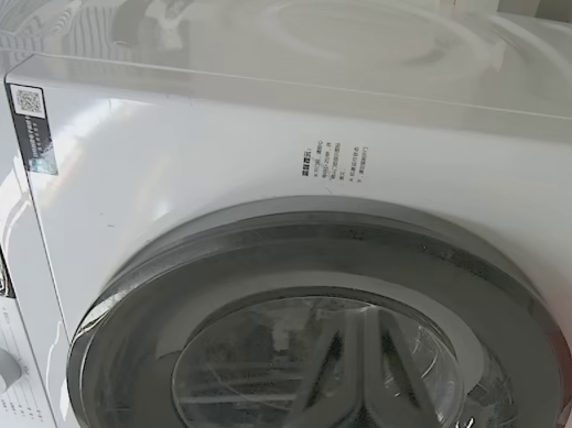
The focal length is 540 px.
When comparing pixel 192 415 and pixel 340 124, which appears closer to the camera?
pixel 340 124

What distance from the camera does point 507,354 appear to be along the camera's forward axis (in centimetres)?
42.5

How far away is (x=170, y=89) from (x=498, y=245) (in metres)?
0.27

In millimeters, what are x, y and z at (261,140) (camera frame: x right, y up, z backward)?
(-18, 53, -410)

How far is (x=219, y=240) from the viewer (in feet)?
1.32

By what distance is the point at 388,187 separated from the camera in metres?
0.41

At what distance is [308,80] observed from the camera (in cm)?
44.9

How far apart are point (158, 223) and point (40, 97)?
120 mm

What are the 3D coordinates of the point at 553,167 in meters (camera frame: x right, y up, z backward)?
(0.196, 0.035, -0.388)

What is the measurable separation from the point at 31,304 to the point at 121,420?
131 mm

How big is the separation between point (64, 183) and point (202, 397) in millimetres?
226

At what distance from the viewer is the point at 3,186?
44.7cm

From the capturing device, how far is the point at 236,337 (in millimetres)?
455

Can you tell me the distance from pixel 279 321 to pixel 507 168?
0.21m

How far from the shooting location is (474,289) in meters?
0.39

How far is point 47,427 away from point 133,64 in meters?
0.39

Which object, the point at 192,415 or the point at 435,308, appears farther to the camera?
the point at 192,415

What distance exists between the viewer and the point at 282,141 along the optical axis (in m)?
0.41

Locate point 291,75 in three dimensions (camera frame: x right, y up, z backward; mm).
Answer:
(5, 110, -455)

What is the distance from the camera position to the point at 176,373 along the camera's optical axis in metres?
0.48
